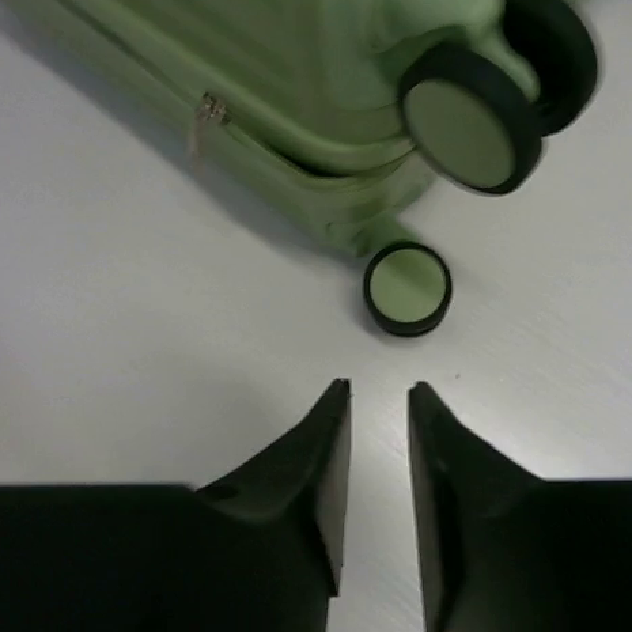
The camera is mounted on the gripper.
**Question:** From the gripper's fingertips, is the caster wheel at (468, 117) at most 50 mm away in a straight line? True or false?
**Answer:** False.

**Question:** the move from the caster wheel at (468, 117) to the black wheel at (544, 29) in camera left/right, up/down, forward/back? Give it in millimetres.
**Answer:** Right by 25 mm, up by 29 mm, back by 0 mm.

